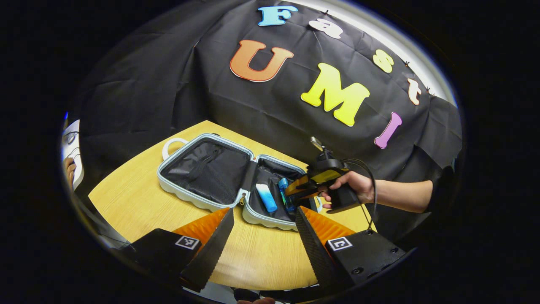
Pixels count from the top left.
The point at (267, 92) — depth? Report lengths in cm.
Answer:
about 62.9 cm
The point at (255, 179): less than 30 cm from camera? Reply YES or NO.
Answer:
NO
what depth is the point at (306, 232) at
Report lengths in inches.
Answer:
about 3.9 in
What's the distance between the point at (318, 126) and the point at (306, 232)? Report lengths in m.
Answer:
about 0.673 m
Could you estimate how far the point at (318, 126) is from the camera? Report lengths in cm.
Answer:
about 67.8 cm
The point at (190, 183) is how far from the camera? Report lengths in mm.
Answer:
about 284 mm
